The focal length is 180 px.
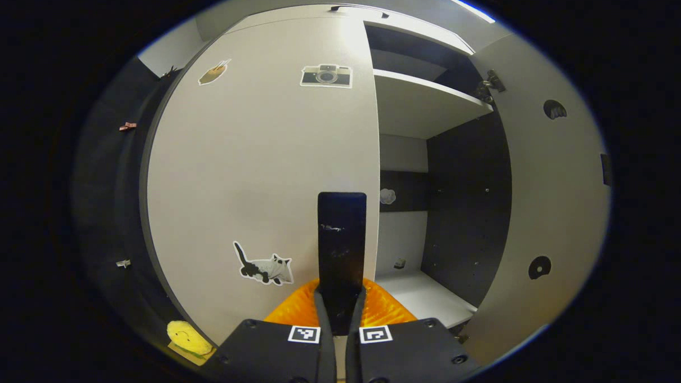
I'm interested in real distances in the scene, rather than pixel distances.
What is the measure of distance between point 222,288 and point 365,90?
0.834ft

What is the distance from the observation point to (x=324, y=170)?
136 mm

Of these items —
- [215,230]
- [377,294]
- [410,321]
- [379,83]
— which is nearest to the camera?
[410,321]

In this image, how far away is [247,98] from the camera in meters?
0.128

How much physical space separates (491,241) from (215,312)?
1.367 feet

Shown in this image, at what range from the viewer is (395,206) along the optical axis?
1.411ft

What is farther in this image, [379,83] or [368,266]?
[379,83]

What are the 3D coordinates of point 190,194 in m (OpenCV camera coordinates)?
(-0.135, 0.002, 0.122)

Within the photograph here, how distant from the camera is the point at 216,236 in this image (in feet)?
0.412

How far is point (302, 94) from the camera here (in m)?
0.134

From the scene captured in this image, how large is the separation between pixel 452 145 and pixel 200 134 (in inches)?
16.91

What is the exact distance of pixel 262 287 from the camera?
13.1 centimetres

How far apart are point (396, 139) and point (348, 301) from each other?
427 mm

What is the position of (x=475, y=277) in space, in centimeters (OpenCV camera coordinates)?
(25.7, 18.2, 23.3)

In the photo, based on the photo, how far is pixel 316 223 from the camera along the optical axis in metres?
0.135

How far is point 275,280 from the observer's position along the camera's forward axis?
0.433 feet

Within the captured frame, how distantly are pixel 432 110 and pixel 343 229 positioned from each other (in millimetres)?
295

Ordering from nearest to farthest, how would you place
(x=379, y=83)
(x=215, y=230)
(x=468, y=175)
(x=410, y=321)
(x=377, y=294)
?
(x=410, y=321) < (x=377, y=294) < (x=215, y=230) < (x=379, y=83) < (x=468, y=175)

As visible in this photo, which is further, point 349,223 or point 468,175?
point 468,175

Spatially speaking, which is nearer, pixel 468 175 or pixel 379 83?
pixel 379 83

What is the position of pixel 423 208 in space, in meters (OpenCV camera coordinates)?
(0.220, 0.048, 0.438)

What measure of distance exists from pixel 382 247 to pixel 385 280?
10.6 cm

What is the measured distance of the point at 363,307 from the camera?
0.086 m
